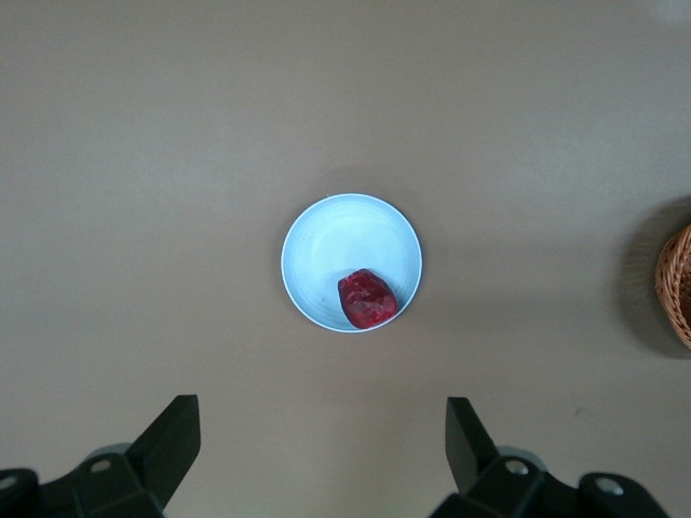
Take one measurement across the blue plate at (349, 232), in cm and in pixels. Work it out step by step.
Actual size ≈ 19.9 cm
Edges: (281, 262), (421, 262)
Apparent size = 421 − 281 = 140 px
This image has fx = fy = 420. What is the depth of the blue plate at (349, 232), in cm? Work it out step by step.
Depth = focal length × actual size / apparent size = 420 × 19.9 / 140 = 59.7 cm
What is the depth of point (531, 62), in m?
0.58
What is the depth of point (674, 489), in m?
0.67
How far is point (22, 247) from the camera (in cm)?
61.0
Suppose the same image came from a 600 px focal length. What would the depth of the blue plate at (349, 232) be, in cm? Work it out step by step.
Depth = focal length × actual size / apparent size = 600 × 19.9 / 140 = 85.3 cm
